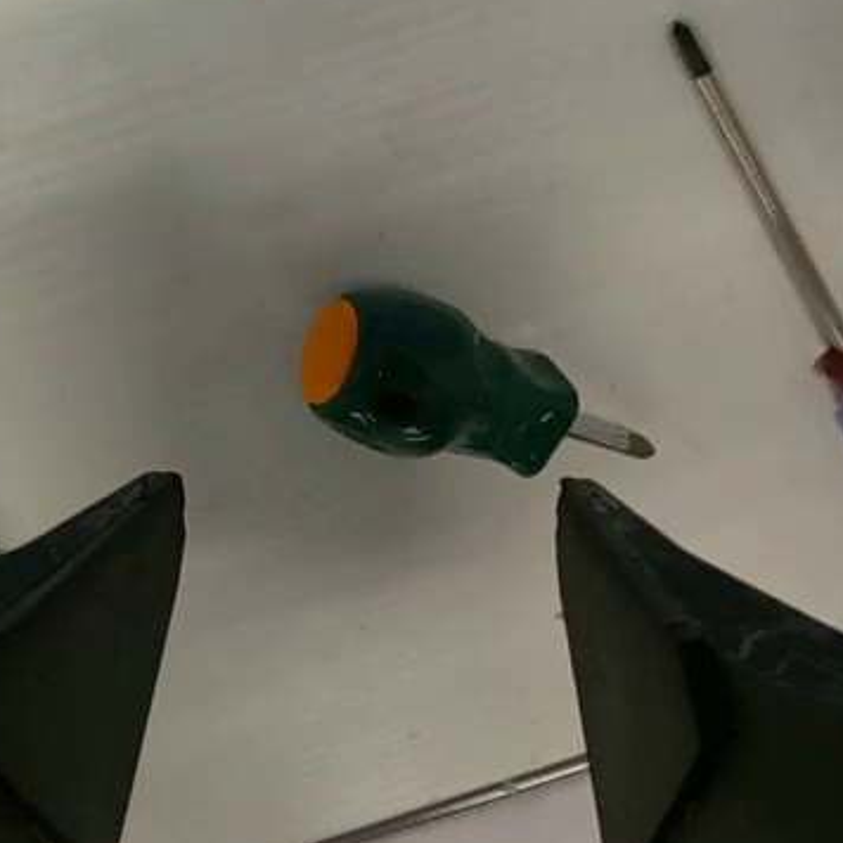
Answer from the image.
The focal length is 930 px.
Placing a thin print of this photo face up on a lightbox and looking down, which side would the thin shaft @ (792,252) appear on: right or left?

right

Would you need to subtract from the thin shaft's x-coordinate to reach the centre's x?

yes

